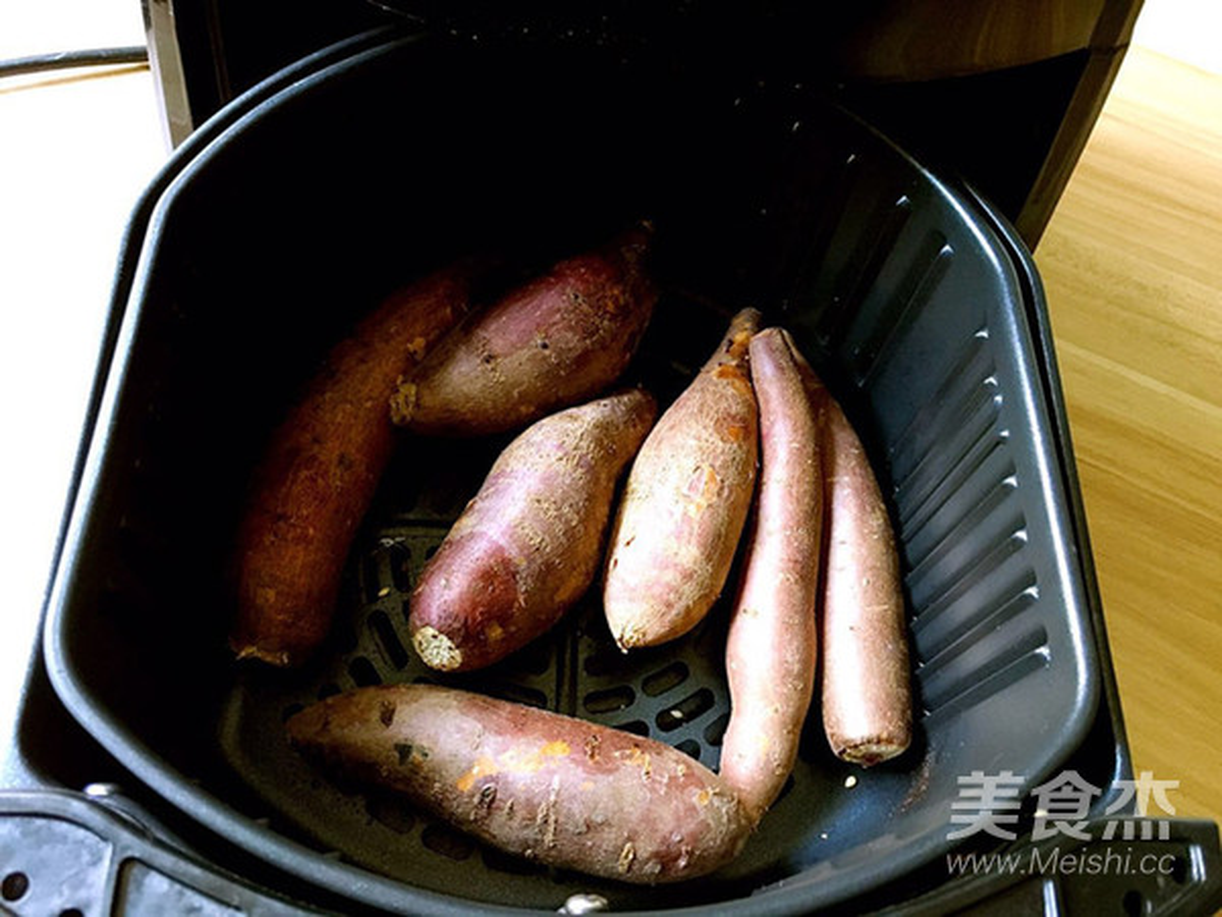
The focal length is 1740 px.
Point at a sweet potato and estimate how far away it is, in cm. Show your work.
Location: (774, 585)
Edge pixels: (758, 814), (791, 341)
Size in the image = sqrt((791 - 758)^2 + (814 - 341)^2) = 474 px
Physical size ≈ 15.0 cm
Depth = focal length * physical size / size in the image = 1740 * 15.0 / 474 = 55.1 cm
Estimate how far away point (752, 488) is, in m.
0.57
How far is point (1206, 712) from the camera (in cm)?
57.3
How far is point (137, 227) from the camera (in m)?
0.50
